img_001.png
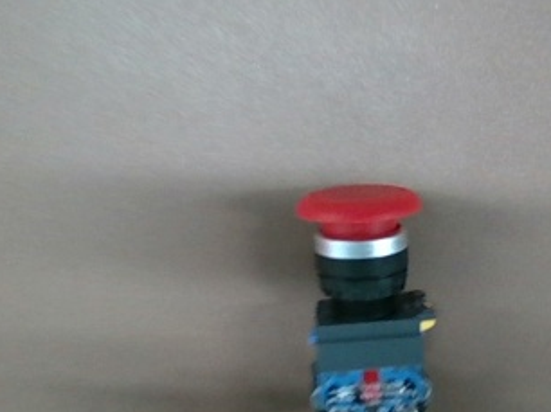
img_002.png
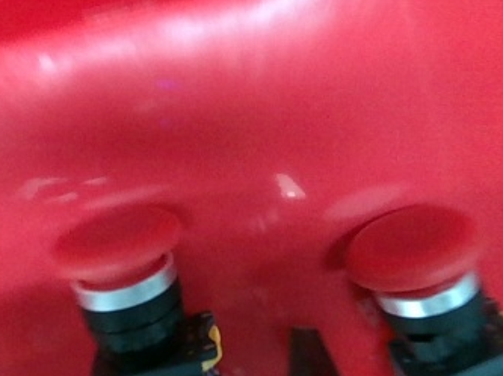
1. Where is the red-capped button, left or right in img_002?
right
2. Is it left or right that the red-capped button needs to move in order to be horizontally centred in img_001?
left
